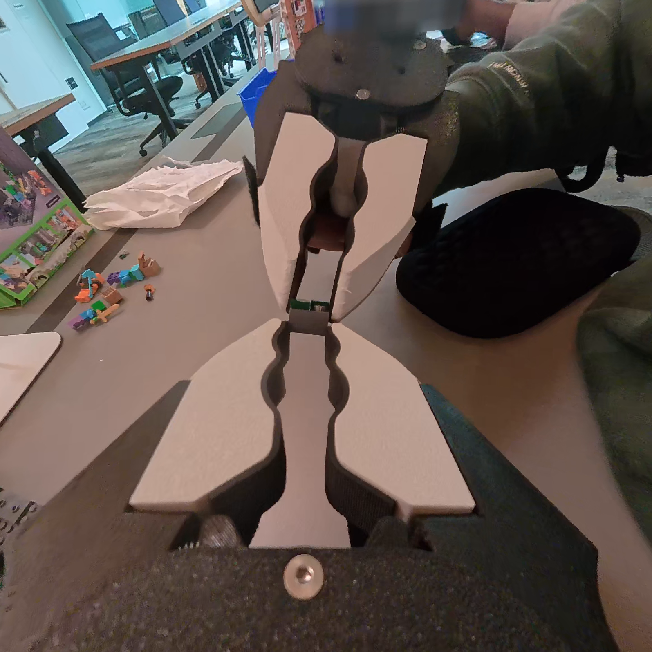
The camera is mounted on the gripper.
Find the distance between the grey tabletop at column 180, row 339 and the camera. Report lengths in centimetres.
Depth: 32.5 cm.
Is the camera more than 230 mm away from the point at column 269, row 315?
yes
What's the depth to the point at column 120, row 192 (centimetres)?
Somewhere near 52.8 cm.
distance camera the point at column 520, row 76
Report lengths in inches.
It's about 10.2 in away.
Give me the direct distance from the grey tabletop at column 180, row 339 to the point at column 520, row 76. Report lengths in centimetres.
I get 35.1 cm.
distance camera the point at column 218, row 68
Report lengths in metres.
3.614 m from the camera.
